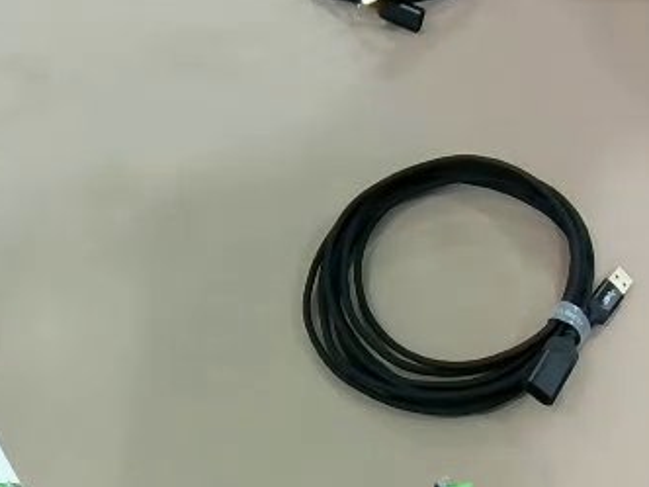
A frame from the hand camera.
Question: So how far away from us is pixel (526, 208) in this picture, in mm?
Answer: 399mm

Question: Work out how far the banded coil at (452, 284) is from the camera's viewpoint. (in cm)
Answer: 38.2cm

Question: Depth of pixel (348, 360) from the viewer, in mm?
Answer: 358mm

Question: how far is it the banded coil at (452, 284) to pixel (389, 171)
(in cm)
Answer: 8.5cm

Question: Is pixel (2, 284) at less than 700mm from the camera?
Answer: yes

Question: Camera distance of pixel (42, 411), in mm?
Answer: 379mm

